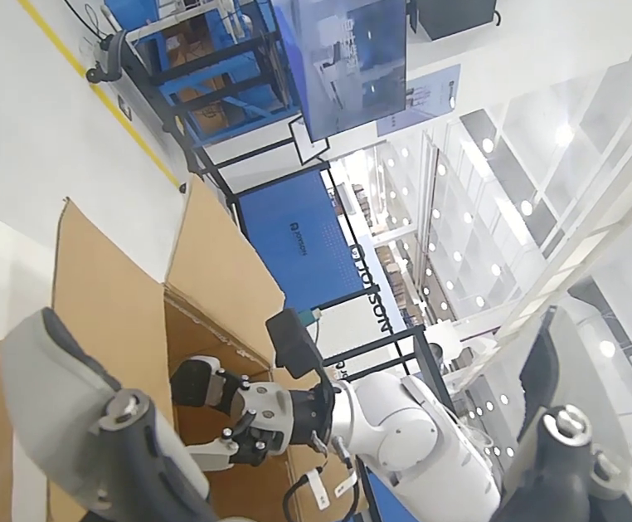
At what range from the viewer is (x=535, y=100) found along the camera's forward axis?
14.980 feet

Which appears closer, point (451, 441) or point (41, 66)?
point (451, 441)

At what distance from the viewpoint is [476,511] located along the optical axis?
0.392 metres

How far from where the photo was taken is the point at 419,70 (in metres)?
3.403

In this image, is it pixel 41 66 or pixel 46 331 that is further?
pixel 41 66

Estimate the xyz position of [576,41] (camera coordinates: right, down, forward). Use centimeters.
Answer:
(234.2, -198.8, 343.8)

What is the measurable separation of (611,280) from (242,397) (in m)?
5.985

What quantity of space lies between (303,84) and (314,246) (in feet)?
4.755

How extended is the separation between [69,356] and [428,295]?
667.0 centimetres

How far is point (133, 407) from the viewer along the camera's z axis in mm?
81

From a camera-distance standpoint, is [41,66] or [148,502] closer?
[148,502]

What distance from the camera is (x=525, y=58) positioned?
3508mm

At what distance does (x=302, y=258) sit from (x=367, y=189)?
269.9 centimetres

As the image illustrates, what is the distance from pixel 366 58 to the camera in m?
2.717

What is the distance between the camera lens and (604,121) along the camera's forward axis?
13.717ft

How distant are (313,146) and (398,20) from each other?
1352 mm

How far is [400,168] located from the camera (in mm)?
6038

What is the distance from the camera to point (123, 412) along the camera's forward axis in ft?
0.264

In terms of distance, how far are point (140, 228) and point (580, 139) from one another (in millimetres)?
4805

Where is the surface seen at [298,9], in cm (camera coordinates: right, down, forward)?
(-9.9, -142.7, 235.6)

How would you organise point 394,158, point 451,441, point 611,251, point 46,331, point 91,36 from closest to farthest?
point 46,331 < point 451,441 < point 91,36 < point 611,251 < point 394,158

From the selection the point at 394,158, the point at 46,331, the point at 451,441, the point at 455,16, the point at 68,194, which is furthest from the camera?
the point at 394,158

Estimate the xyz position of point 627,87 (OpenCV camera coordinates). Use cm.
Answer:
(328.8, -186.0, 394.5)
